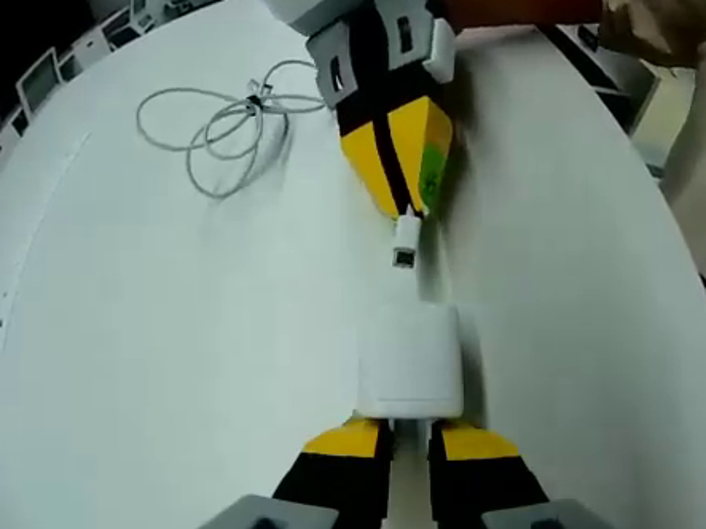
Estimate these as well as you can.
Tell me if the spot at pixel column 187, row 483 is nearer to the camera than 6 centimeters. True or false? False.
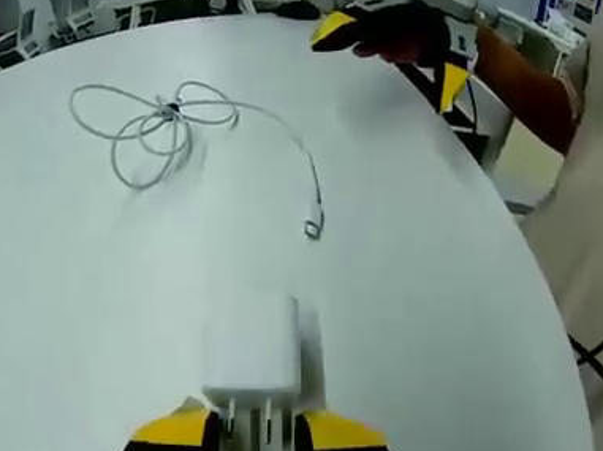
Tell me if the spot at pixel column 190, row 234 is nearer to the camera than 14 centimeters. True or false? False.
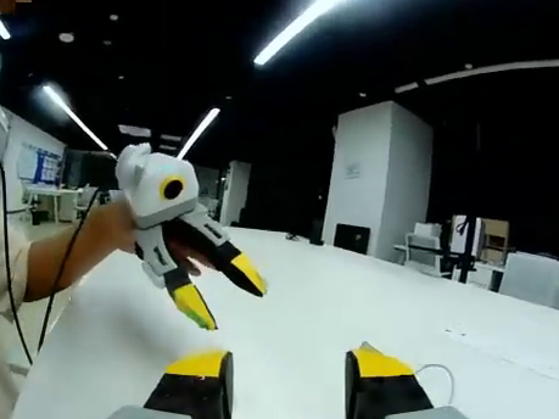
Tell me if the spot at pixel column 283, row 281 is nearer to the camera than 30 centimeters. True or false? False.
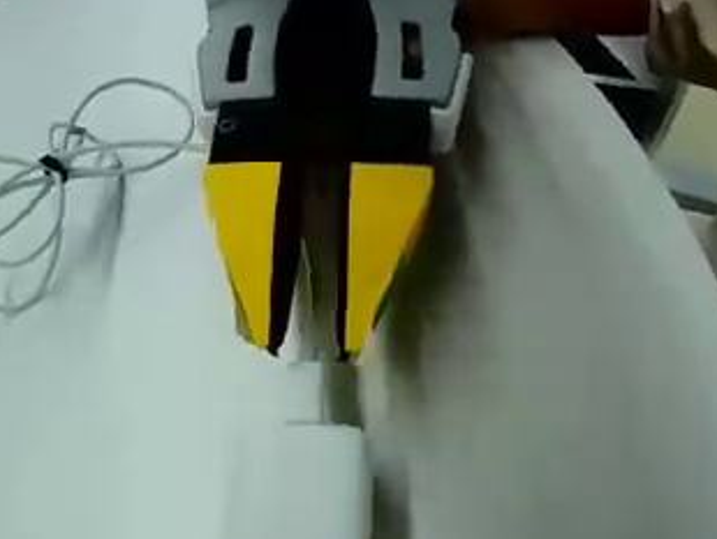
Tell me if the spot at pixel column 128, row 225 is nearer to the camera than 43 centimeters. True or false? True.
